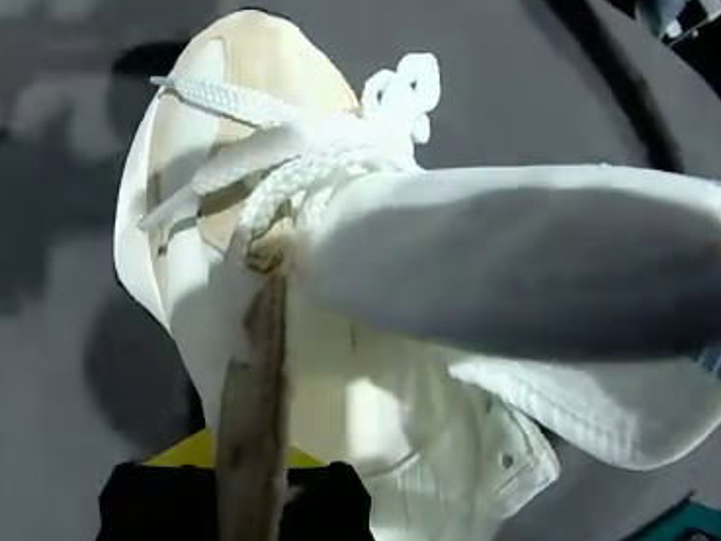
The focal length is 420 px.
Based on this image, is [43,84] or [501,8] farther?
[501,8]

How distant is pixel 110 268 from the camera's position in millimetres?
186

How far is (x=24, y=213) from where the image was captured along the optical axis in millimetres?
172

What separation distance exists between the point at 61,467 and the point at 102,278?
11.2 centimetres

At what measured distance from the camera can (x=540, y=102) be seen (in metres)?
0.294

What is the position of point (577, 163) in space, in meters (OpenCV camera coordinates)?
(0.183, -0.085, 0.298)

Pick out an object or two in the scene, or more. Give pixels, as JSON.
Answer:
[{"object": "shoe", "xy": [424, 416]}]

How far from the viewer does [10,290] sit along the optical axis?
0.165 m

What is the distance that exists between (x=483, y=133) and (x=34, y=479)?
14.09 inches

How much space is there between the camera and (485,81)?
0.909ft

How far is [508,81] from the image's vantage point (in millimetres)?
285

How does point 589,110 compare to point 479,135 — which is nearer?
point 479,135

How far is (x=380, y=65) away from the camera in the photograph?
0.819 feet

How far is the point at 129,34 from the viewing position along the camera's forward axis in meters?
0.201

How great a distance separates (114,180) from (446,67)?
23.2 centimetres

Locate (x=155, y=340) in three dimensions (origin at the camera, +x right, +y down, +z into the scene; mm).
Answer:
(-103, 36, 190)

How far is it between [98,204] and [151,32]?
120 mm

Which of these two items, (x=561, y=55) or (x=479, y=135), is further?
(x=561, y=55)
